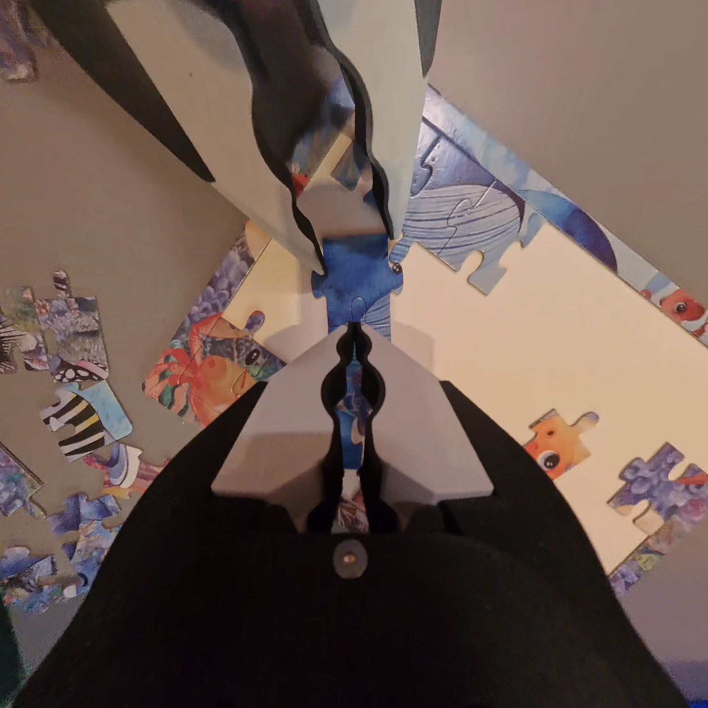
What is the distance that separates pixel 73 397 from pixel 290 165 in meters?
0.180

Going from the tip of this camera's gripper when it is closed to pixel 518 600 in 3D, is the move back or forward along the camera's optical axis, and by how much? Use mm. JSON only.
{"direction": "back", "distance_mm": 108}

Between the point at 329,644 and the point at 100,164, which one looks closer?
the point at 329,644

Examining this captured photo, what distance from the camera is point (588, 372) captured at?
6.36 inches

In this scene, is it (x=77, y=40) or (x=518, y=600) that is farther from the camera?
(x=77, y=40)

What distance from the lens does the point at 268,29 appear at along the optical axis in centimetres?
14.2

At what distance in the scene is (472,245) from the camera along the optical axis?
154mm

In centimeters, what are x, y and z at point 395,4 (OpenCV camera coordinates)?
(1.1, -9.2, 7.9)

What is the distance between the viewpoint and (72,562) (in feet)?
0.618

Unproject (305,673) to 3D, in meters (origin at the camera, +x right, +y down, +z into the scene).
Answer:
(-0.006, 0.041, 0.038)

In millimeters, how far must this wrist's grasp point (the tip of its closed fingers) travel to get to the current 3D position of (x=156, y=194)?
124

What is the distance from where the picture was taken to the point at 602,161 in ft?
0.480

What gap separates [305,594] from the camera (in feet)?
0.149

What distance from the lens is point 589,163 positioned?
147 millimetres

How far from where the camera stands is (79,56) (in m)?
0.071

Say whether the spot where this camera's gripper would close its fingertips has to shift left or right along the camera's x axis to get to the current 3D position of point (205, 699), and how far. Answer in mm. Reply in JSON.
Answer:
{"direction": "left", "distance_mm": 19}

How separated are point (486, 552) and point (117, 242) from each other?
20.7 centimetres

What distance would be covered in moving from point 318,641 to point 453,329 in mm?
144

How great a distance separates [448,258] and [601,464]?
0.146 m

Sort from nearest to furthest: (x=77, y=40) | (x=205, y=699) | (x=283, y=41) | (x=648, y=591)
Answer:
(x=205, y=699)
(x=77, y=40)
(x=283, y=41)
(x=648, y=591)

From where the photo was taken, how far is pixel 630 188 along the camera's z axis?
148mm

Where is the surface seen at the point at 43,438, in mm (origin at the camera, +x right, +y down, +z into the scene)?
(-186, 51, 178)

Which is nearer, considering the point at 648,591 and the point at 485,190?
the point at 485,190

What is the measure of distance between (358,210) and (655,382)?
7.27 inches

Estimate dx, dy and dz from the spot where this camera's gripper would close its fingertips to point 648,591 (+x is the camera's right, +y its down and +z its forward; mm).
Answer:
(177, 158, 26)

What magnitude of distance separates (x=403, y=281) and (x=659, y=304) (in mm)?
134

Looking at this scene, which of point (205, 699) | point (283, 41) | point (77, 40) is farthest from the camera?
point (283, 41)
